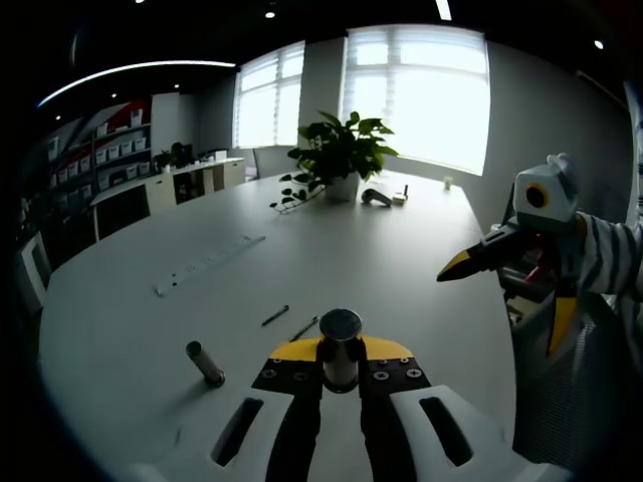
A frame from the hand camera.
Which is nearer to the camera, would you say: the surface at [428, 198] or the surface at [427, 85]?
surface at [428, 198]

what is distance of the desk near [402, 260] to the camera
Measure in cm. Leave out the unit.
45.3

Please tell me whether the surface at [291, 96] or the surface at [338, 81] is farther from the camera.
surface at [291, 96]

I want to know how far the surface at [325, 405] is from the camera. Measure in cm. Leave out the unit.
17.8

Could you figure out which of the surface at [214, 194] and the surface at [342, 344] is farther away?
surface at [214, 194]

